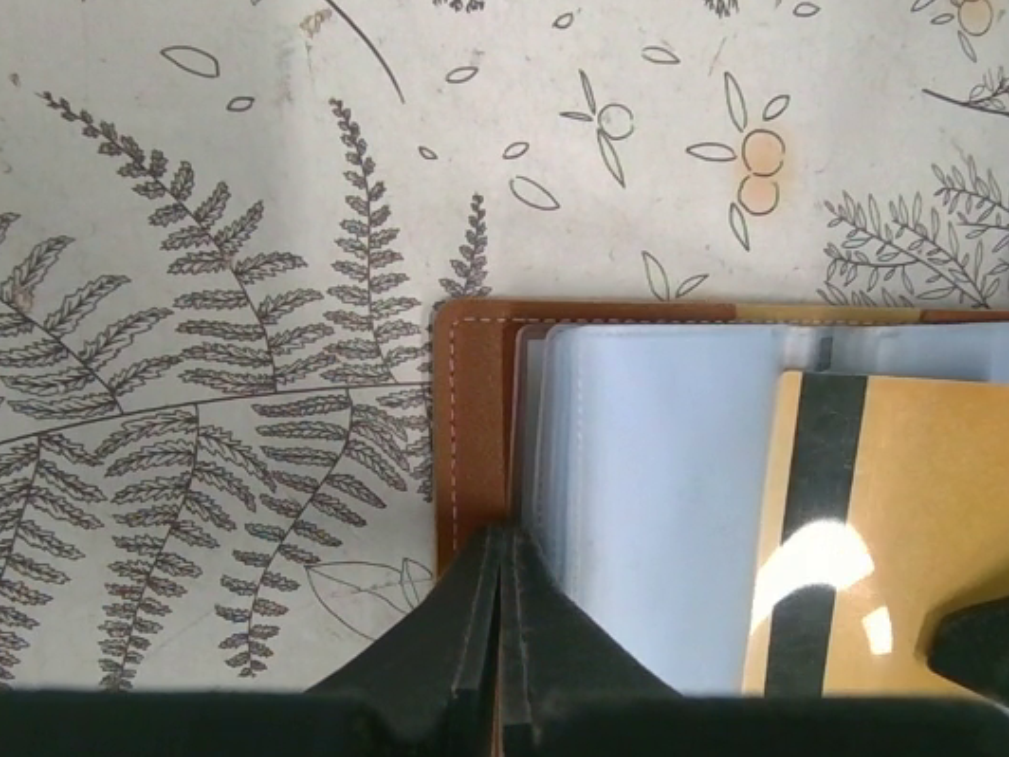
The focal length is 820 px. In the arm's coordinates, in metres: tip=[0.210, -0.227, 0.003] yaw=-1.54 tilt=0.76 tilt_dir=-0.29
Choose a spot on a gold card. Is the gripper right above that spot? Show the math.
Gold card: at (909, 460)
Going straight down, the gripper lands at: (494, 536)
Error right in the image ≈ 0.075 m
Error up in the image ≈ 0.015 m
Image right, in the arm's axes = (cos(yaw), sin(yaw)) = (cos(-1.54), sin(-1.54)) = (0.031, -1.000)
Image up, in the arm's axes = (-sin(yaw), cos(yaw)) = (1.000, 0.031)
Move = error right × image right + error up × image up = 0.075 × (0.031, -1.000) + 0.015 × (1.000, 0.031) = (0.017, -0.075) m
New position = tip + move = (0.210, -0.227) + (0.017, -0.075) = (0.227, -0.302) m
Distance to move = √(0.017² + (-0.075)²) = 0.077 m
Lined up (within 0.02 m)? 0.077 ≥ 0.02, so no
